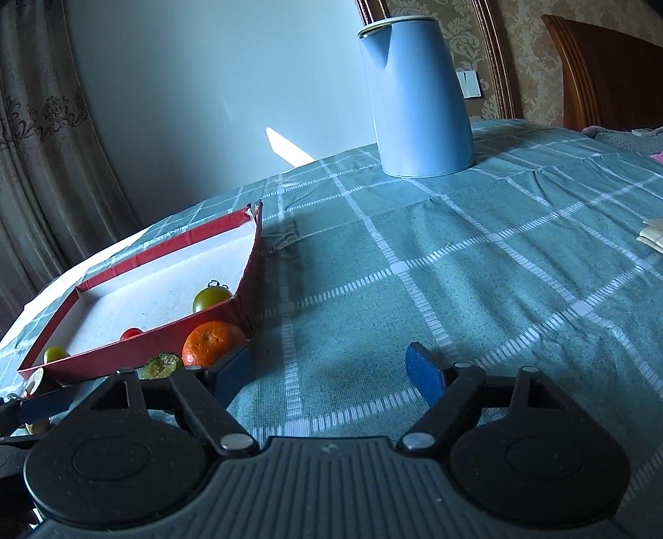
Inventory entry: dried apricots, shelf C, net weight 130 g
If I'm looking through this camera, how far away is point (71, 217)? Report lengths in centimetres. No need to be exact. Tell me briefly.
Answer: Point (71, 217) sits about 86 centimetres away.
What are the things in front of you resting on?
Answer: They are resting on a blue-green cloth with a white checked pattern.
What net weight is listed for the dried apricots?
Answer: The listed net weight is 130 g.
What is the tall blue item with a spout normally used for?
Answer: It is normally used for holding and pouring drinks or water.
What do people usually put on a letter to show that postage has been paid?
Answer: A postage stamp
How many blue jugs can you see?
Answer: There is one blue jug.
Which would the camera see as farther away: point (418, 80) or the orange seen at (214, 342)? Tell me briefly.
Answer: Probably point (418, 80).
How much farther away does point (77, 306) sit than point (468, 388)? Report lengths in centimetres. No need to be exact. Tell me briefly.
Answer: I'd say 26 centimetres.
Where along the depth axis is point (569, 259), counting from the camera? Report lengths in centimetres. No need to be exact. Tell me briefly.
Answer: 18 centimetres, roughly.
